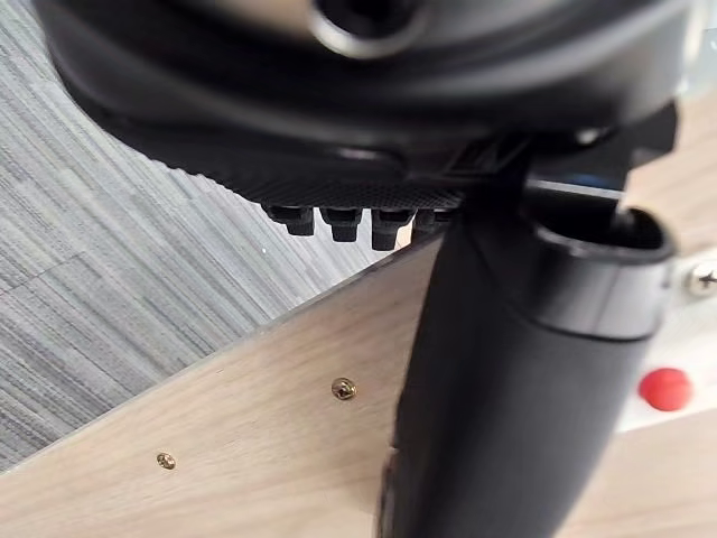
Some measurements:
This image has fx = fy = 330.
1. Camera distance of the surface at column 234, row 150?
49 millimeters
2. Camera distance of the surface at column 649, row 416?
85 millimeters
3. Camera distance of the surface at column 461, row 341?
51 millimeters
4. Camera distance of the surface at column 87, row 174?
840 millimeters
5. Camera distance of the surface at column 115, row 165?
919 millimeters
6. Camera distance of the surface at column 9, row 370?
596 millimeters
